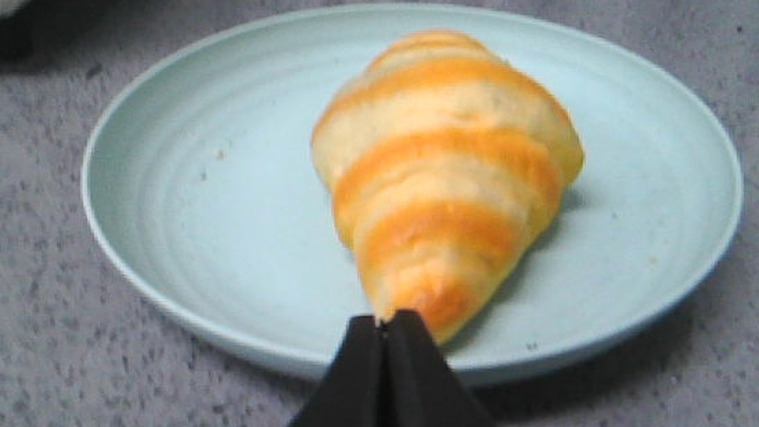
### By how much, and which way, is the pale green plate located at (208, 201) off to the side of the gripper?
The side-to-side move that centers the gripper on the pale green plate located at (208, 201) is 6.1cm to the left.

### Distance the end effector must still advance to draw even with the pale green plate located at (208, 201)?
For the fingertips to be even with the pale green plate located at (208, 201), the arm must advance 11.1cm.

